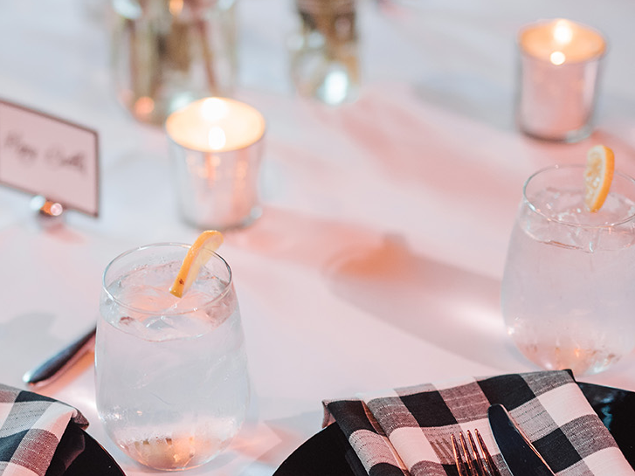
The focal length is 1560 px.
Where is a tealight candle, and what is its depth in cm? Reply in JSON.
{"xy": [217, 161], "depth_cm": 97.7}
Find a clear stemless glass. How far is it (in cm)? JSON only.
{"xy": [169, 358], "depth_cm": 78.8}
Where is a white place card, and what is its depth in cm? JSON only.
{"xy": [46, 156], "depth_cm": 101.3}
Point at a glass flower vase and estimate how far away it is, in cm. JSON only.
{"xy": [173, 18], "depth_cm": 107.0}
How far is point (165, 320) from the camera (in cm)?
79.0
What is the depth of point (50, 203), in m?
1.022
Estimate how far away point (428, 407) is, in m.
0.818
